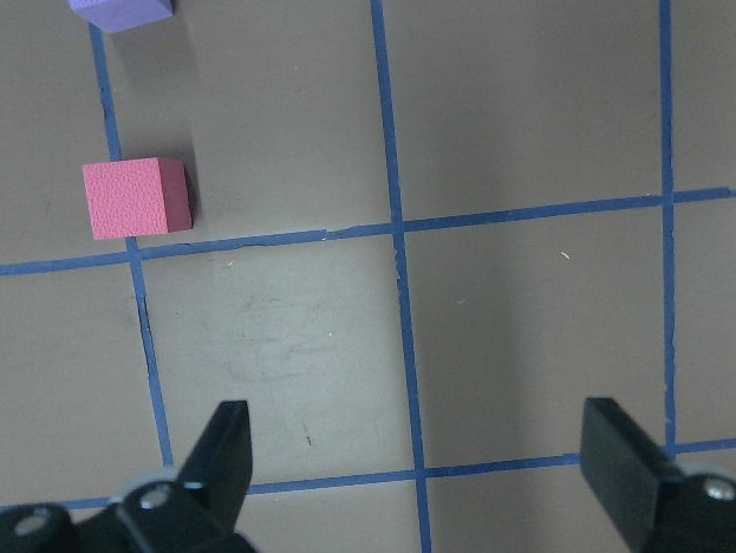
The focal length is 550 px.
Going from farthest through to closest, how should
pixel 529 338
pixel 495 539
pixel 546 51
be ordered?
1. pixel 495 539
2. pixel 529 338
3. pixel 546 51

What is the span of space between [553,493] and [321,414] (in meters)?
0.24

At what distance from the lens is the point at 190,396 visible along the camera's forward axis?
0.52 m

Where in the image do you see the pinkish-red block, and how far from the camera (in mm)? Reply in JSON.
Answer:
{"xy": [136, 199], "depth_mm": 434}

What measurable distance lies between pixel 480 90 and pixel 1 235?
44.5 cm

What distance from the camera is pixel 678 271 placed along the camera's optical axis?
1.620ft

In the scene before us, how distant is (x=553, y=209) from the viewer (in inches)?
19.17

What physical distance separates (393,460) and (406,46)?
377mm

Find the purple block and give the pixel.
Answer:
(118,6)

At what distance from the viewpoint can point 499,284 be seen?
1.639 feet

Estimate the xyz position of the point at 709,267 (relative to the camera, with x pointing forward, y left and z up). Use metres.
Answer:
(0.493, -0.308, 0.008)

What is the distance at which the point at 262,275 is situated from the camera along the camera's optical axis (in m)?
0.50

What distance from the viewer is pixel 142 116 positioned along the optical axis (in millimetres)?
482

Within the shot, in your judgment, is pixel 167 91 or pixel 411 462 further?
pixel 411 462

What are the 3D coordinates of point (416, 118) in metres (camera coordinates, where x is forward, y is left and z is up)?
(0.477, -0.042, 0.136)

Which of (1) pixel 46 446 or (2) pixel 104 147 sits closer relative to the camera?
(2) pixel 104 147

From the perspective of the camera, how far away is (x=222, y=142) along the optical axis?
48.4cm

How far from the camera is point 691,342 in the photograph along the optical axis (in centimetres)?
50.4

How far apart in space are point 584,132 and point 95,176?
0.41 metres
